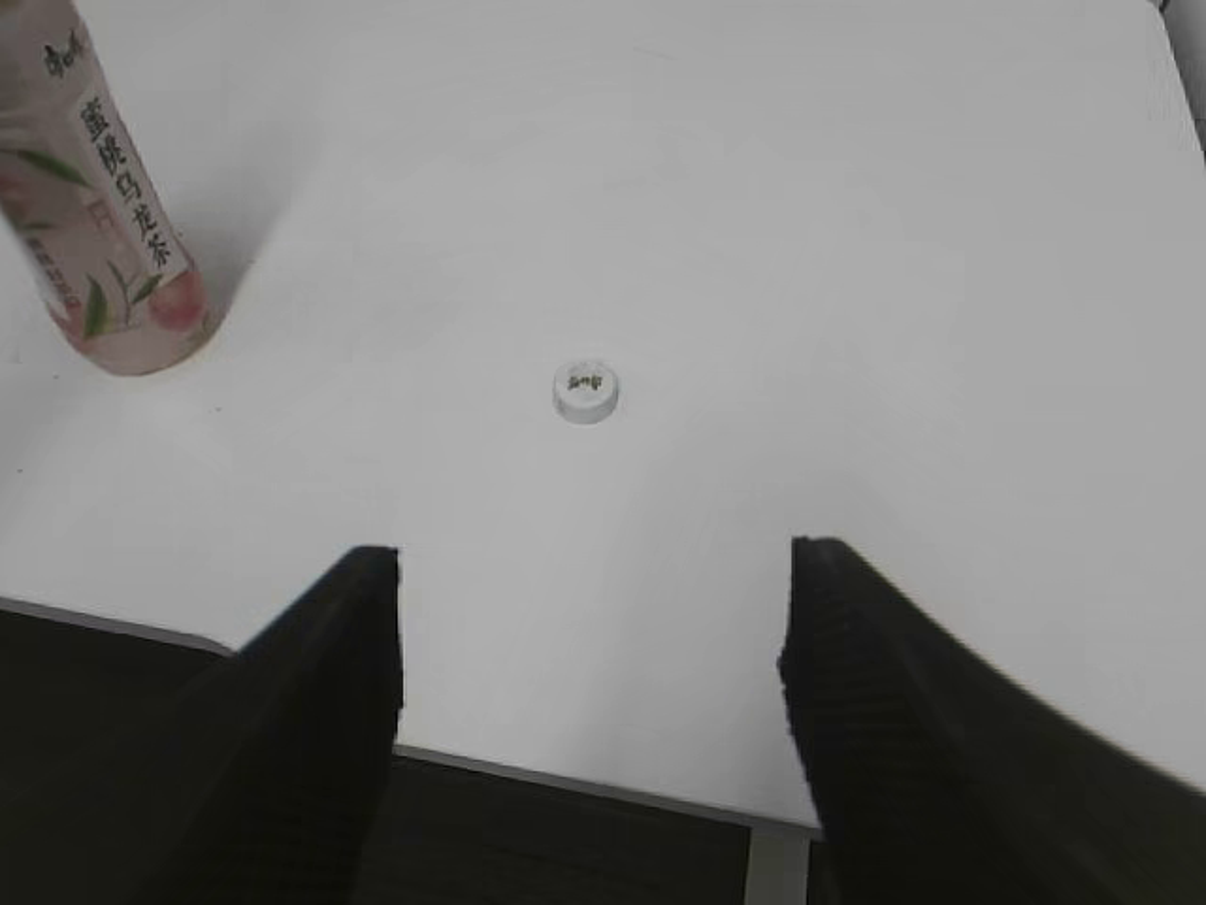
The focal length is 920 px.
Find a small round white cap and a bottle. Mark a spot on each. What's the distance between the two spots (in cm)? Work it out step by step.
Small round white cap: pixel (588, 394), depth ~ 41.8 cm
Bottle: pixel (95, 210), depth ~ 36.7 cm
Difference across the image ~ 20.6 cm
Depth difference = 41.8 - 36.7 = 5.1 cm
Distance = sqrt(difference across the image**2 + depth difference**2) = sqrt(20.6**2 + 5.1**2) = 21.2 cm
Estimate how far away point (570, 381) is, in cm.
42.2
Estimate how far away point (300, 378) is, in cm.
43.0
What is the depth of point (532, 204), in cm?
50.5
